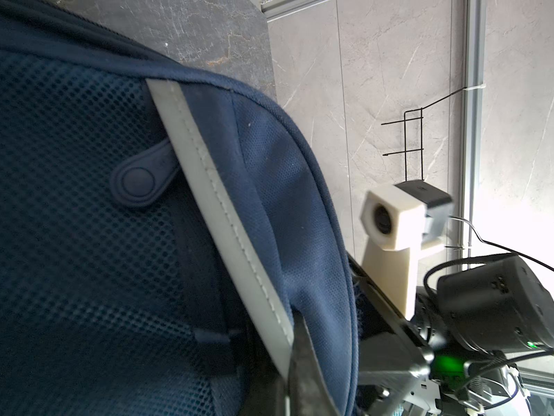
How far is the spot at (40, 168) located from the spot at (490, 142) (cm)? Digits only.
75.6

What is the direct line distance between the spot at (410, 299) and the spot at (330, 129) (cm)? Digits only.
59.8

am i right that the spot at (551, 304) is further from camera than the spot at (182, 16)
no

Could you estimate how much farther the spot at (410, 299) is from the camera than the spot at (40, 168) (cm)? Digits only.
8.9

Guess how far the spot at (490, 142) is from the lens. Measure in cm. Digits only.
53.0

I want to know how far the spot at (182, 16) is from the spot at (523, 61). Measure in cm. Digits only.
69.3

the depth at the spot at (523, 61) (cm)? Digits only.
47.1

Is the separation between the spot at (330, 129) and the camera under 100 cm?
yes

